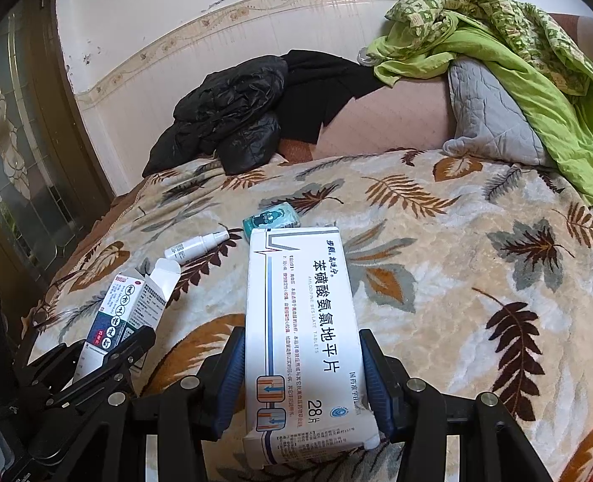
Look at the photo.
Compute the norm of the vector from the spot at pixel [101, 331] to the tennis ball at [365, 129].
I can't find the tennis ball in this picture.

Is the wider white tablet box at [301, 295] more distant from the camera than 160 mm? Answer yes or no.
No

